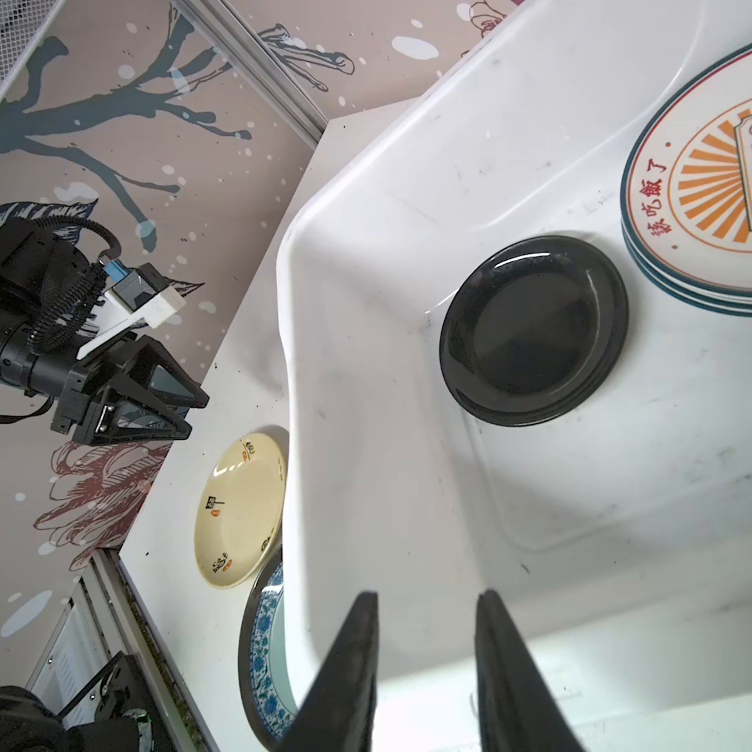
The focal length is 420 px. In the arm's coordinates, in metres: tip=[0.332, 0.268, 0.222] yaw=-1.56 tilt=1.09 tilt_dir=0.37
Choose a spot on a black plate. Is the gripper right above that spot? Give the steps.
Black plate: pixel (534, 333)
Going straight down, the gripper lands at: (624, 616)
Offset right in the picture ~ -0.022 m
Offset up in the picture ~ 0.182 m
Picture right, in the arm's axes = (cos(yaw), sin(yaw)) = (cos(-1.56), sin(-1.56)) = (0.011, -1.000)
Picture up, in the arm's axes = (-sin(yaw), cos(yaw)) = (1.000, 0.011)
Move = offset right * picture right + offset up * picture up = -0.022 * (0.011, -1.000) + 0.182 * (1.000, 0.011) = (0.182, 0.024) m
New position = tip + move = (0.332, 0.268) + (0.182, 0.024) = (0.514, 0.292) m
Length of the move = sqrt(0.182**2 + 0.024**2) = 0.184 m
Lined up (within 0.02 m)? 0.184 >= 0.02, so no
